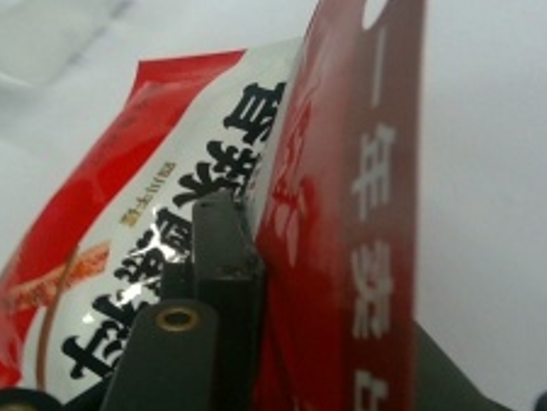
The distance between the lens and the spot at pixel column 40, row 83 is 27.4 cm.
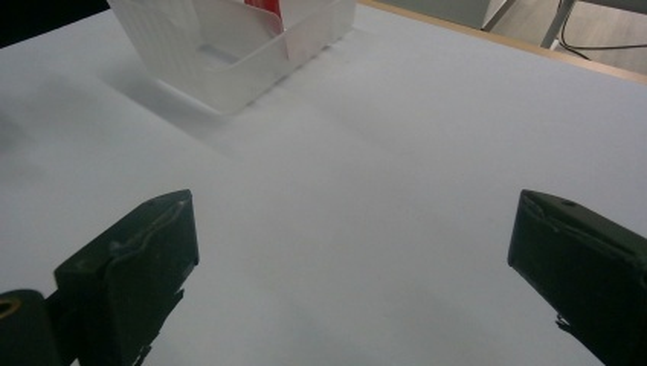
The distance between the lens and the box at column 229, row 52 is 36.9 cm.
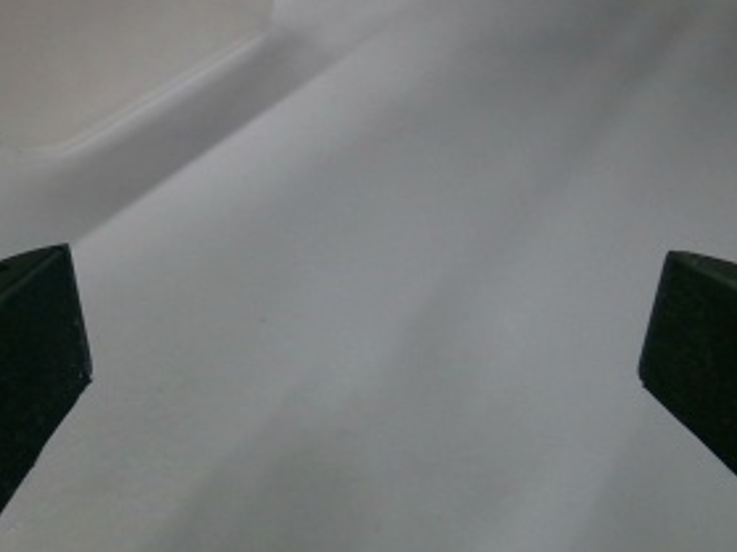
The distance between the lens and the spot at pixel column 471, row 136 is 22.2 cm.
